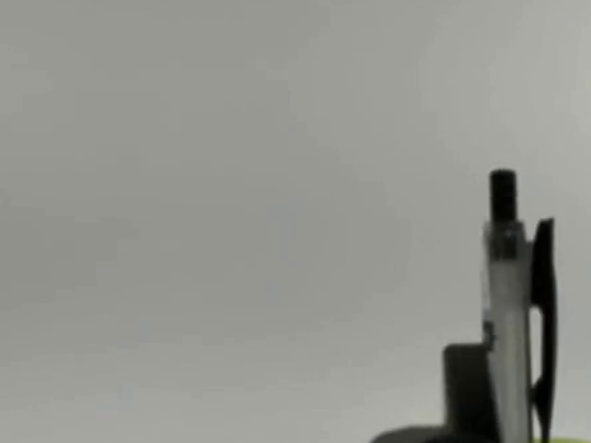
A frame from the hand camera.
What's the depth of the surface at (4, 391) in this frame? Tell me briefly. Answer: Around 301 millimeters.
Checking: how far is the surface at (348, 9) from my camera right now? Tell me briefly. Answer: I'd estimate 362 millimeters.
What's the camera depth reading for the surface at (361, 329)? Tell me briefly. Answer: That's 311 millimeters.
